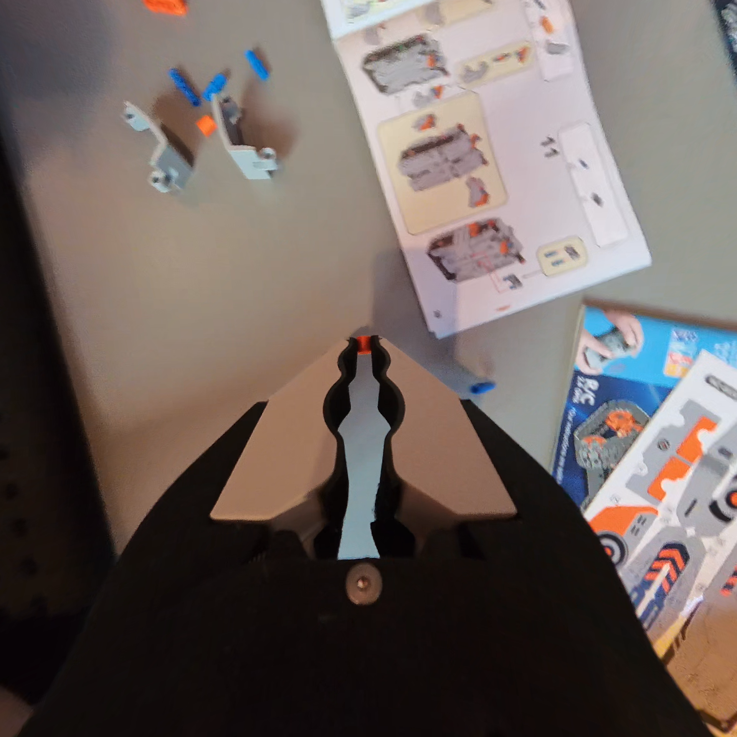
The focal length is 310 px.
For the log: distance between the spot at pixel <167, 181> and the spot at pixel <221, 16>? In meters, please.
0.110 m
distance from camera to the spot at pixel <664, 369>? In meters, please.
0.166 m
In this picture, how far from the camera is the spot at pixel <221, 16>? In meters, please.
0.188 m
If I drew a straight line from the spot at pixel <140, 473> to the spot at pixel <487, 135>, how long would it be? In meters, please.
0.283 m
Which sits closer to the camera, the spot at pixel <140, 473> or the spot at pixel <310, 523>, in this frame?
The spot at pixel <310, 523>
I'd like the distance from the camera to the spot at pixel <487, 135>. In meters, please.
0.175 m
